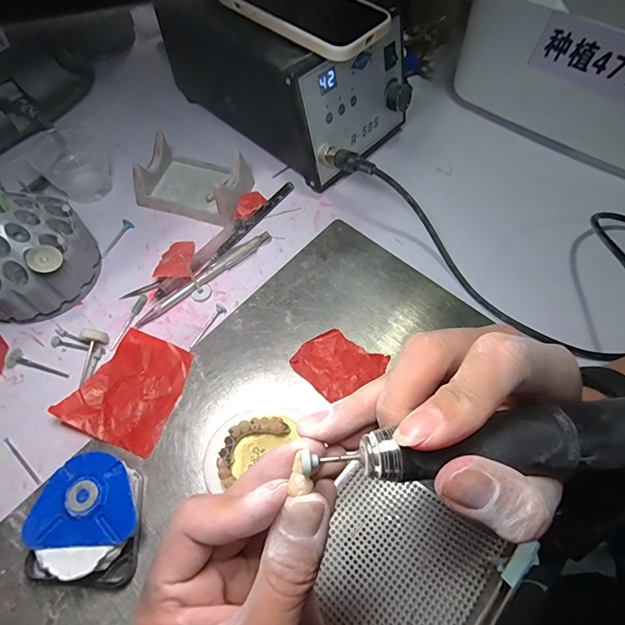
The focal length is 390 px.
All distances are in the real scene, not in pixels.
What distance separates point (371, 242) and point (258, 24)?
20.9 centimetres

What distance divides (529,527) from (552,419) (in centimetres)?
3.8

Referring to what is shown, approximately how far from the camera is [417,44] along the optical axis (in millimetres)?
460

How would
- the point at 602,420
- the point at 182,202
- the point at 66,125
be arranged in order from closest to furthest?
the point at 602,420, the point at 182,202, the point at 66,125

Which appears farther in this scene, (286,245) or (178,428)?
(286,245)

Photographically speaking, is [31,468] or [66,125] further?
[66,125]

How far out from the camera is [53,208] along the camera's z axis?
313 mm

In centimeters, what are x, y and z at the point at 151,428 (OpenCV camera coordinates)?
(-11.9, 8.5, 29.0)

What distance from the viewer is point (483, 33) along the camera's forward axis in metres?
0.40

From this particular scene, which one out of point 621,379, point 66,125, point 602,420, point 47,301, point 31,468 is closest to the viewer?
point 602,420

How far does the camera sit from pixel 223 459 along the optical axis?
250mm

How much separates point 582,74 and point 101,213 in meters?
0.47

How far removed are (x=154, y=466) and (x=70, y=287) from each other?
15.9 cm

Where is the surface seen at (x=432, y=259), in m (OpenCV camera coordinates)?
(0.112, -0.049, 0.365)

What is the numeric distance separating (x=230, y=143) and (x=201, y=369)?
0.26 meters

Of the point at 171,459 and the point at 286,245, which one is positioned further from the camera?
the point at 286,245

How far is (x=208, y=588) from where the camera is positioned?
0.502 feet

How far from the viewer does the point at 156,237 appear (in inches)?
14.55

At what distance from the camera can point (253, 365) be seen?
312 mm

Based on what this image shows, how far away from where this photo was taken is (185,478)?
0.898ft

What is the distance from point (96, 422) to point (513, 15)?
1.655 feet

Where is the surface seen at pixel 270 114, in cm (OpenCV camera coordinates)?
(-3.9, -18.3, 36.3)

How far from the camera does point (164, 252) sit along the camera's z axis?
0.36 m
